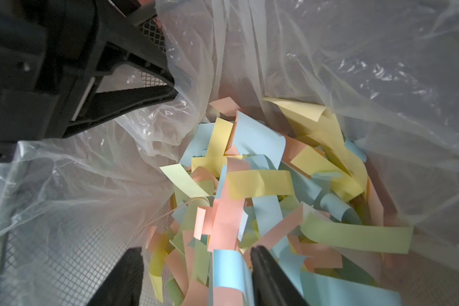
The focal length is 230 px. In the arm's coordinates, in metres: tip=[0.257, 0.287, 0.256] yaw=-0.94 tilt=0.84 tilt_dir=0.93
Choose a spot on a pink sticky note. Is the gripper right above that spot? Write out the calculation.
Pink sticky note: at (227, 297)
Where the gripper would land: (232, 243)
Gap right in the picture ≈ -0.003 m
Gap up in the picture ≈ -0.030 m
Picture right, in the arm's axes = (cos(yaw), sin(yaw)) = (cos(-0.94), sin(-0.94)) = (0.590, -0.808)
Picture up, in the arm's axes = (-sin(yaw), cos(yaw)) = (0.808, 0.590)
Move = gap right × picture right + gap up × picture up = -0.003 × (0.590, -0.808) + (-0.030) × (0.808, 0.590) = (-0.026, -0.015) m
Target = tip + move = (0.257, 0.287) + (-0.026, -0.015) = (0.231, 0.272) m
Distance to move = √((-0.026)² + (-0.015)²) = 0.030 m
Lined up (within 0.02 m)? 0.030 ≥ 0.02, so no
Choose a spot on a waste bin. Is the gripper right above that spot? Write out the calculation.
Waste bin: at (386, 41)
Where the gripper would land: (232, 243)
Gap right in the picture ≈ 0.082 m
Gap up in the picture ≈ 0.081 m
Picture right, in the arm's axes = (cos(yaw), sin(yaw)) = (cos(-0.94), sin(-0.94)) = (0.590, -0.808)
Picture up, in the arm's axes = (-sin(yaw), cos(yaw)) = (0.808, 0.590)
Move = gap right × picture right + gap up × picture up = 0.082 × (0.590, -0.808) + 0.081 × (0.808, 0.590) = (0.114, -0.018) m
Target = tip + move = (0.257, 0.287) + (0.114, -0.018) = (0.371, 0.269) m
Distance to move = √(0.114² + (-0.018)²) = 0.115 m
Lined up (within 0.02 m)? 0.115 ≥ 0.02, so no
